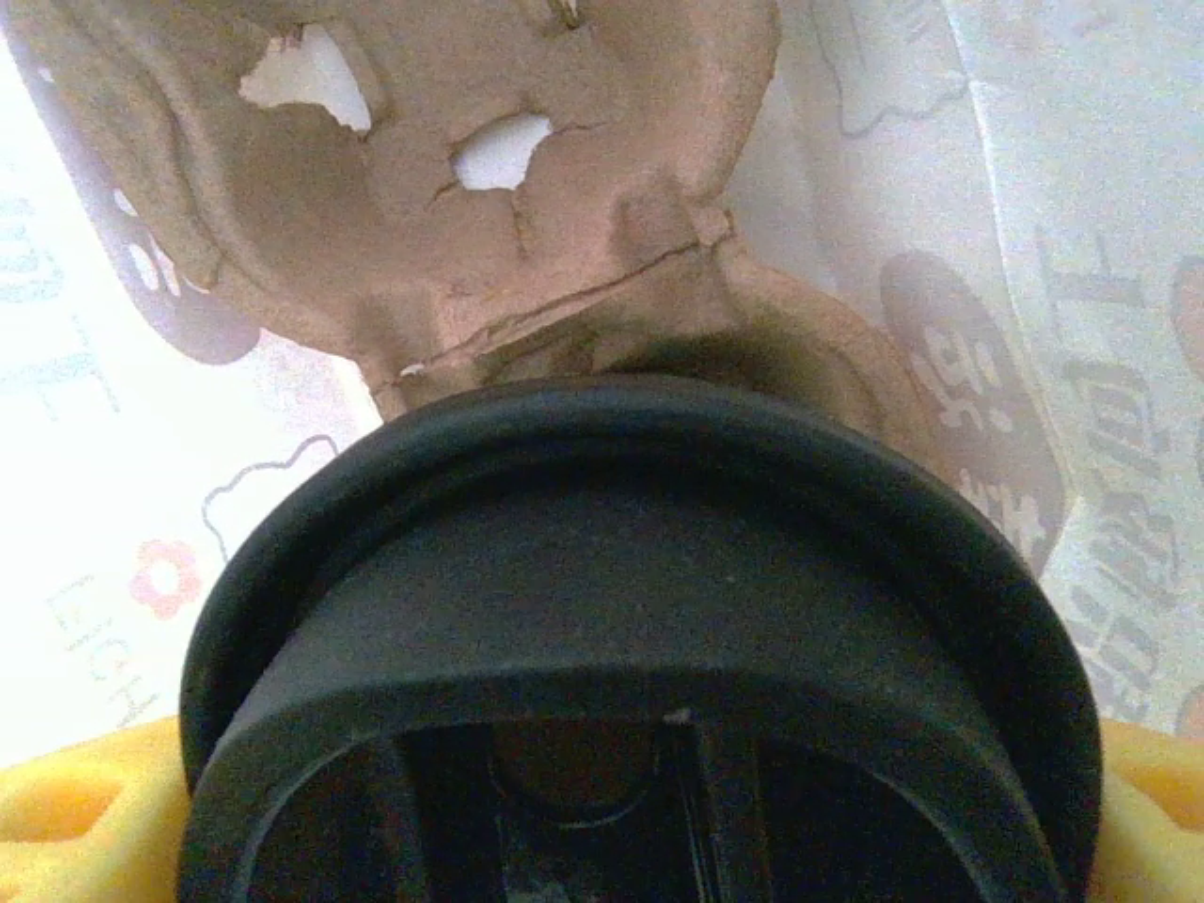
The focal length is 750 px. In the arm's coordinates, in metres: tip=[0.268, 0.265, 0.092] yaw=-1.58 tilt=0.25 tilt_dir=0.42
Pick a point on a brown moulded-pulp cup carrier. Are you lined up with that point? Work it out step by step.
Brown moulded-pulp cup carrier: pixel (471, 170)
Where the gripper would land: (617, 733)
Gap right in the image: about -0.036 m
Gap up in the image: about 0.078 m
Image right, in the arm's axes = (cos(yaw), sin(yaw)) = (cos(-1.58), sin(-1.58)) = (-0.009, -1.000)
Image up, in the arm's axes = (-sin(yaw), cos(yaw)) = (1.000, -0.009)
Move = gap right * image right + gap up * image up = -0.036 * (-0.009, -1.000) + 0.078 * (1.000, -0.009) = (0.078, 0.035) m
New position = tip + move = (0.268, 0.265) + (0.078, 0.035) = (0.346, 0.300) m
Length of the move = sqrt(0.078^2 + 0.035^2) = 0.085 m
Lined up (within 0.02 m)? 0.085 >= 0.02, so no
